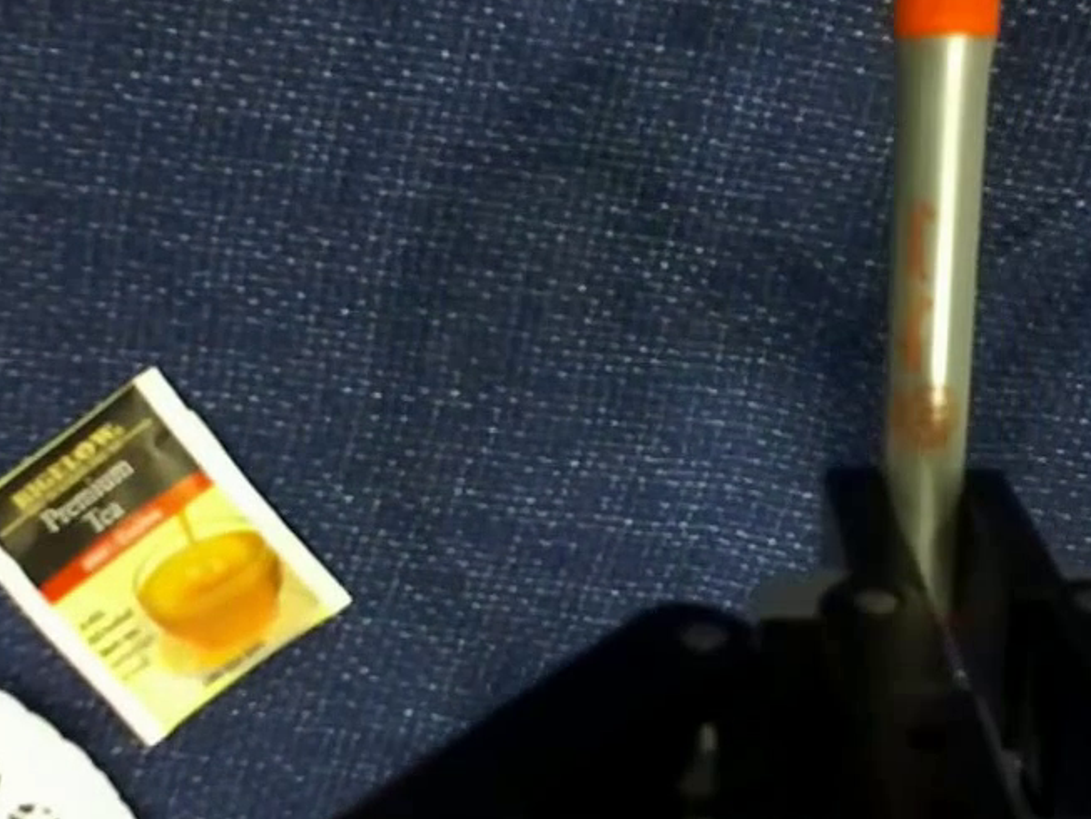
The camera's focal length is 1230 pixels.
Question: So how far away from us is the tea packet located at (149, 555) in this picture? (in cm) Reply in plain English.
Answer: Along the camera's viewing axis, the tea packet located at (149, 555) is 25.3cm out.

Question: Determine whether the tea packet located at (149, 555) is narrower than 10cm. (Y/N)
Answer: Y

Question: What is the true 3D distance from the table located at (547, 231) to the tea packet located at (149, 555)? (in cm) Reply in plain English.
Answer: The table located at (547, 231) and the tea packet located at (149, 555) sit about 10.7cm from each other.

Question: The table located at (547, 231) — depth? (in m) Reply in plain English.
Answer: Looking through the camera, the table located at (547, 231) is about 0.239m away.

